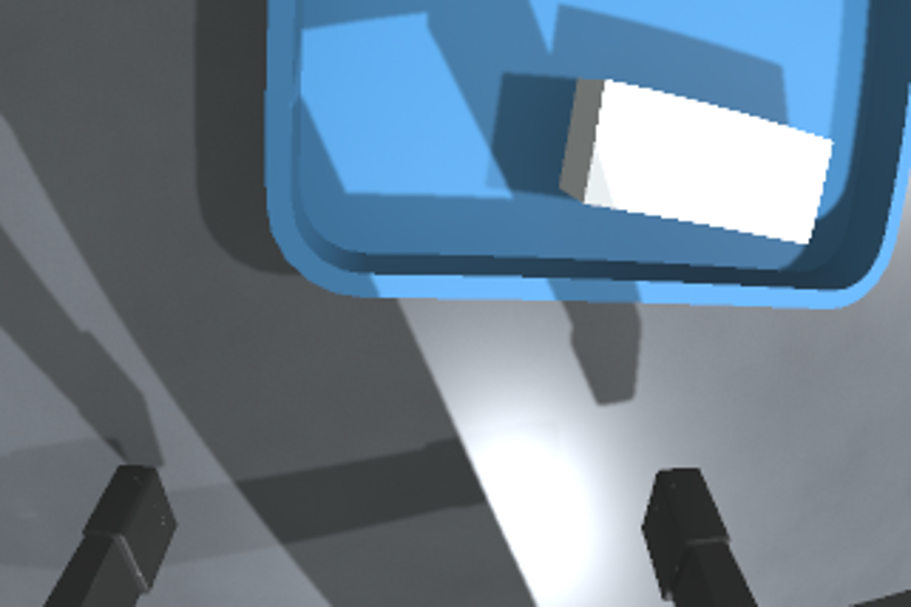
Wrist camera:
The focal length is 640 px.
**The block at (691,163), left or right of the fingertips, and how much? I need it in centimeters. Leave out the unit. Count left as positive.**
-5.6

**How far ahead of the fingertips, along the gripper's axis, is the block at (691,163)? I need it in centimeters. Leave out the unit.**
1.4

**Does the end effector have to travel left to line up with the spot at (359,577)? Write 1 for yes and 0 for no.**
1

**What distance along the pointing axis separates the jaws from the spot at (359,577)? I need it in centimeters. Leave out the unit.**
1.3

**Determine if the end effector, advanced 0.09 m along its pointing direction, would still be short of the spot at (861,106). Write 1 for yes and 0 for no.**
0

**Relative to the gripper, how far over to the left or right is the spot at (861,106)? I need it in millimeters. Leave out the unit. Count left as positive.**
-111

